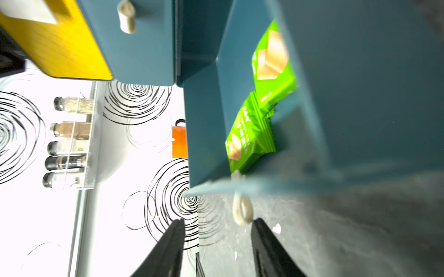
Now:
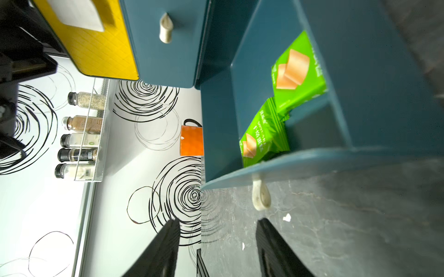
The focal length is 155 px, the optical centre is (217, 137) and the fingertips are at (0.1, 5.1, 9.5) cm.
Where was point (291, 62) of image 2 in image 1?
[270, 46]
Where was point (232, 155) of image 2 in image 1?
[220, 156]
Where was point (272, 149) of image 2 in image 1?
[257, 151]
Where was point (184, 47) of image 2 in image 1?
[155, 38]
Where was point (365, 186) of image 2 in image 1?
[365, 197]
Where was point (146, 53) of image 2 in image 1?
[114, 48]
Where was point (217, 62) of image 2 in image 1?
[202, 57]
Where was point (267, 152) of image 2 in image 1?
[251, 154]
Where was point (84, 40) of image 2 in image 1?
[40, 36]
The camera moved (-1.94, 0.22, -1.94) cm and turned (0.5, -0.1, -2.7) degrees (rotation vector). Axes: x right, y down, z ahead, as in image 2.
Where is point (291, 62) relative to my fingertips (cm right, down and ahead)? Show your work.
Same point in image 1: (270, 46)
Lens distortion: small
Without the rotation = (270, 46) rotated by (-0.5, 0.1, 2.7) degrees = (274, 50)
Parallax in x = 274 - 291 = -17 px
Pixels from centre = 274 - 217 = 57 px
Depth = (focal length · move right - pixels from centre · move ahead) / parallax = (155 · (-1.94) - 57 · (-1.94)) / (-17) = (-300.7 - (-110.58)) / (-17) = -190.12 / (-17) = 11.2 cm
Right of the camera ≈ 5.3 cm
Down from the camera ≈ -5.1 cm
From the fingertips = (right, down, depth) - fingertips = (5.3, -5.1, 11.2) - (0.1, 5.1, 9.5) = (5.2, -10.2, 1.7) cm
Would the fingertips close on that exact spot? no
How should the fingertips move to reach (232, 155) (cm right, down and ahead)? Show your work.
Same point in image 1: (220, 156)
Lens distortion: small
Without the rotation = (220, 156) rotated by (-0.5, 0.1, 2.7) degrees = (219, 158)
Parallax in x = 219 - 232 = -13 px
Pixels from centre = 219 - 217 = 2 px
Depth = (focal length · move right - pixels from centre · move ahead) / parallax = (155 · (-1.94) - 2 · (-1.94)) / (-13) = (-300.7 - (-3.88)) / (-13) = -296.82 / (-13) = 22.8 cm
Right of the camera ≈ 2.2 cm
Down from the camera ≈ 2.4 cm
From the fingertips = (right, down, depth) - fingertips = (2.2, 2.4, 22.8) - (0.1, 5.1, 9.5) = (2.1, -2.7, 13.3) cm
Would the fingertips close on that exact spot? no
